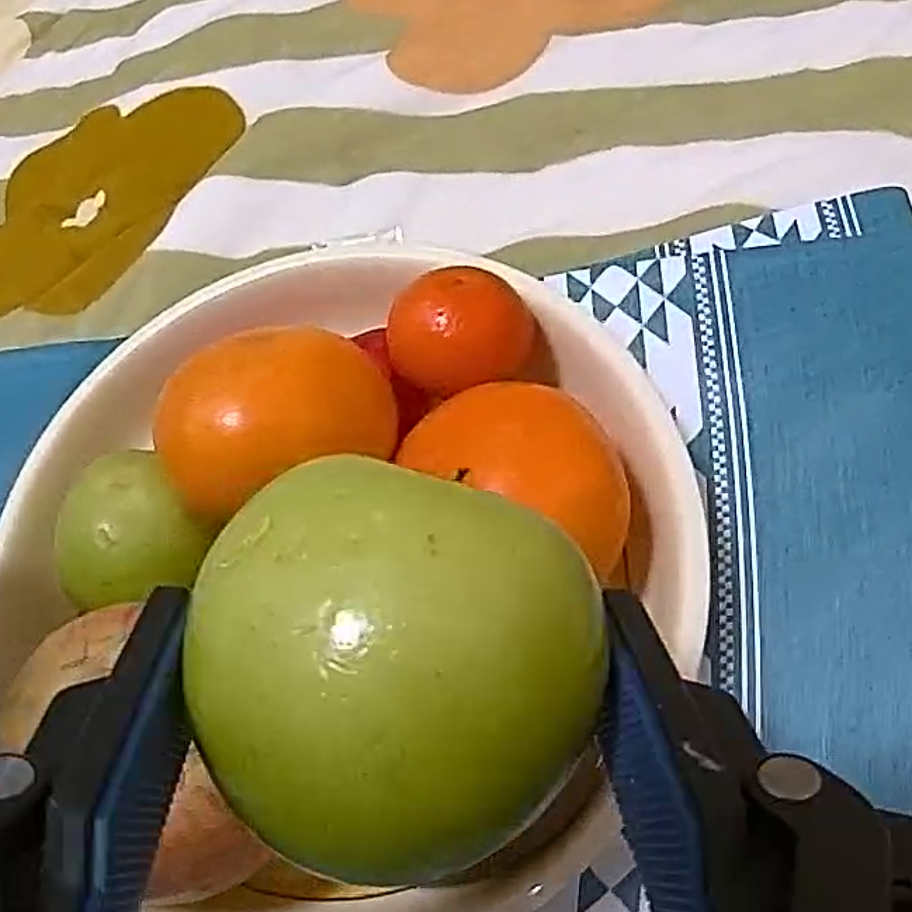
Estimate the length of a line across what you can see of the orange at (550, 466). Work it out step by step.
Physical size ≈ 4.9 cm
Endpoints: (440, 405), (630, 511)
Apparent size = √((630 - 440)² + (511 - 405)²) = 218 px
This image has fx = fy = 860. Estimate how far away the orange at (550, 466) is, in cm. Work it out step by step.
Depth = focal length · physical size / apparent size = 860 · 4.9 / 218 = 19.3 cm
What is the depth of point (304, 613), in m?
0.089
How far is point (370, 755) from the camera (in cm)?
8.4
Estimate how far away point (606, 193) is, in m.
0.527
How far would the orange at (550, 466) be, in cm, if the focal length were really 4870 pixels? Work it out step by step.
Depth = focal length · physical size / apparent size = 4870 · 4.9 / 218 = 109.5 cm
